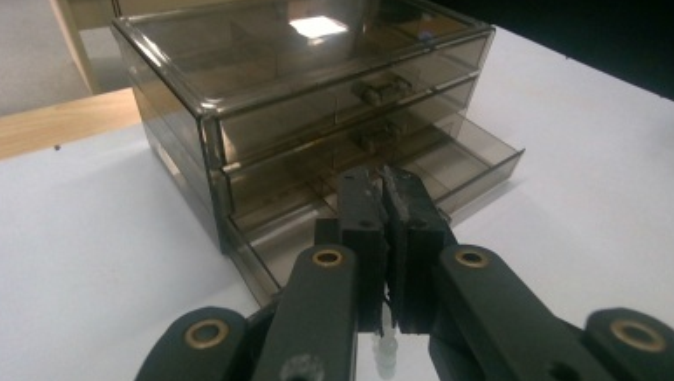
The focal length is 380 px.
(1) I want the one farther from the camera, pixel (142, 168) or pixel (49, 332).
Solution: pixel (142, 168)
(2) From pixel (142, 168), how far is pixel (481, 277)?
Solution: 11.3 inches
(3) What's the z-distance of pixel (20, 325) from the camera?
Solution: 7.8 inches
